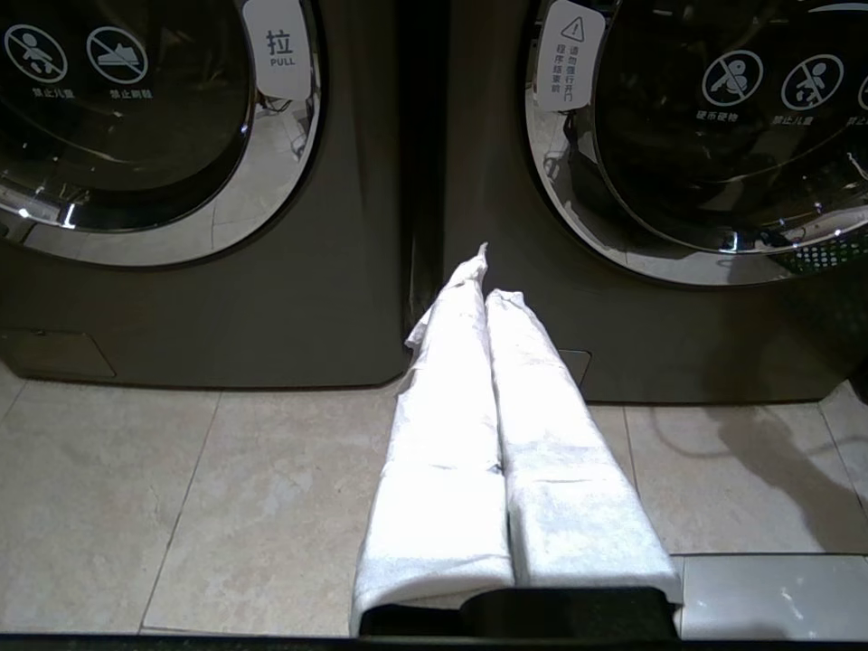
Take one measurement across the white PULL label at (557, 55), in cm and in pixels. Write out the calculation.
Physical size: about 5.4 cm
Edge pixels: (538, 51), (594, 63)
Size in the image = sqrt((594 - 538)^2 + (63 - 51)^2) = 57 px
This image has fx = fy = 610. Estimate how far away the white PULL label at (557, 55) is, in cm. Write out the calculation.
Depth = focal length * physical size / size in the image = 610 * 5.4 / 57 = 57.8 cm
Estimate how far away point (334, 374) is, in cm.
96.7
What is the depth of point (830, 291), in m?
0.784
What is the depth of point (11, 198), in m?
0.693
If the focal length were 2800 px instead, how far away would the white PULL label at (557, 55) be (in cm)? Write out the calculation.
Depth = focal length * physical size / size in the image = 2800 * 5.4 / 57 = 265.3 cm
